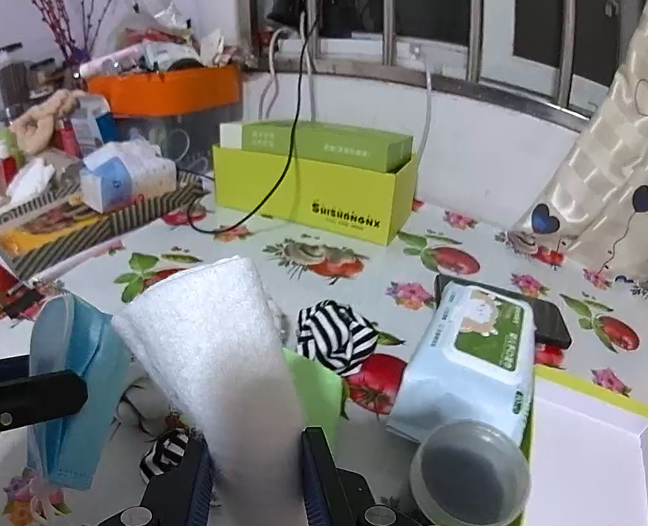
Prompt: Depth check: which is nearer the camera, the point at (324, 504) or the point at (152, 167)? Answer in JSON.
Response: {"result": "point at (324, 504)"}

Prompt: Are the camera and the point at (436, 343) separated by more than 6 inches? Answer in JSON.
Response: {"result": true}

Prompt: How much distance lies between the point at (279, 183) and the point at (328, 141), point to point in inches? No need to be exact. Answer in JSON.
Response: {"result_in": 3}

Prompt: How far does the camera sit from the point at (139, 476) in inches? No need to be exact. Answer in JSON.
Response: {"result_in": 8}

